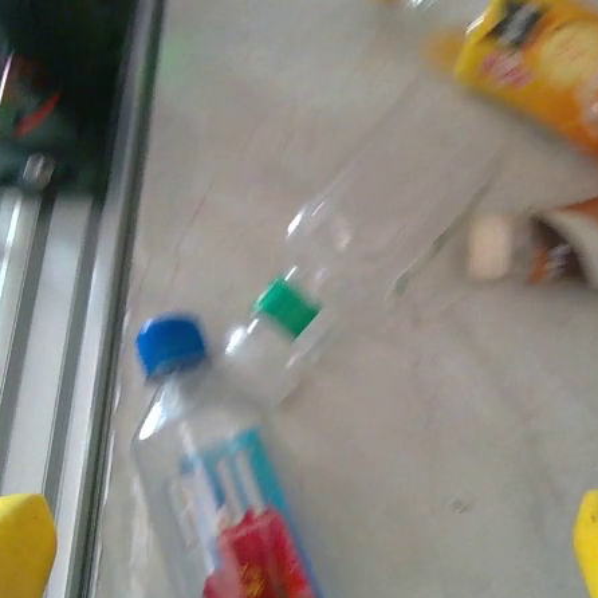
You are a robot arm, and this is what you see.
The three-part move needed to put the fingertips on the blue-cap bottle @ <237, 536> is 0.026m to the left, 0.078m down and 0.066m forward.
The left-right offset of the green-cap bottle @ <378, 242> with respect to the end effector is 0.037m to the right.
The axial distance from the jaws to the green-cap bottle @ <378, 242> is 0.202m.
